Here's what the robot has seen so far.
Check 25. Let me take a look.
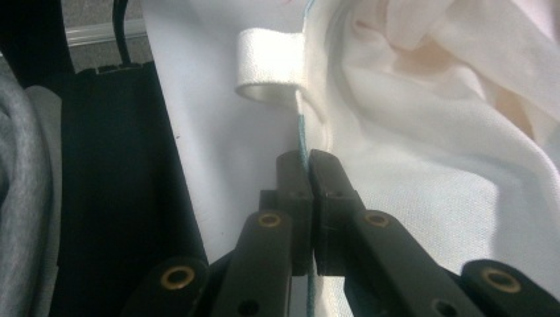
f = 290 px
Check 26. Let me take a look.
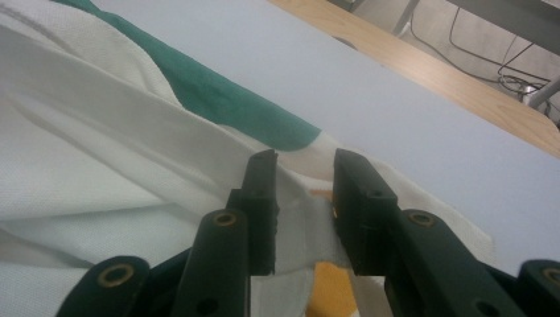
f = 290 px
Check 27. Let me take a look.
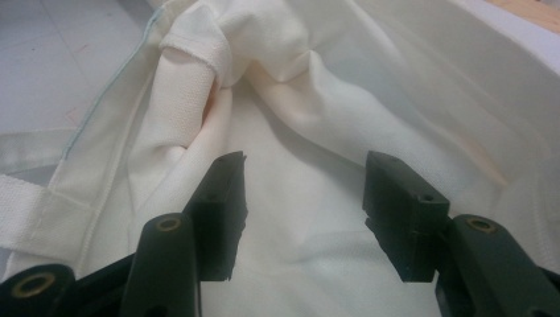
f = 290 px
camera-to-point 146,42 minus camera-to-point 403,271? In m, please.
0.071
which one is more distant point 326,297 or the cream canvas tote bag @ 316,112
cream canvas tote bag @ 316,112
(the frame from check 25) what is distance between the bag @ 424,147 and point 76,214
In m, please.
0.242
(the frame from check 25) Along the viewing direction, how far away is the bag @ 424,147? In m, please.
0.172
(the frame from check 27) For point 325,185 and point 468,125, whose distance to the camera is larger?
point 325,185
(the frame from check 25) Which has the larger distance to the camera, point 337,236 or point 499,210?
point 499,210
